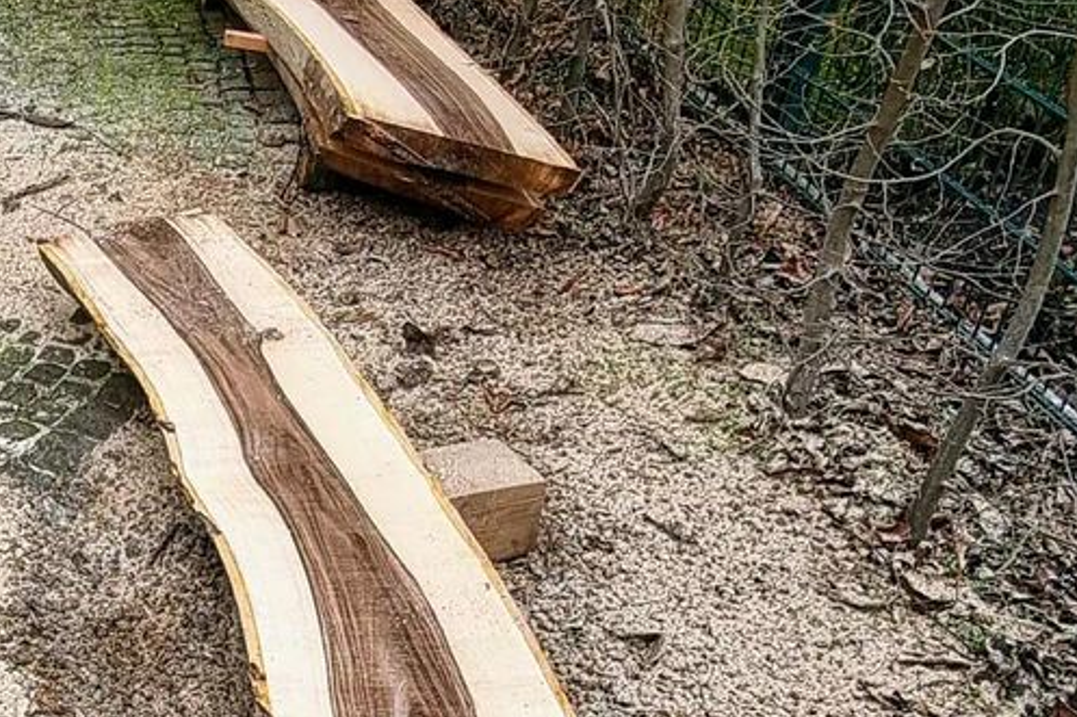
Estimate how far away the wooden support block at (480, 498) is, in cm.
350.0
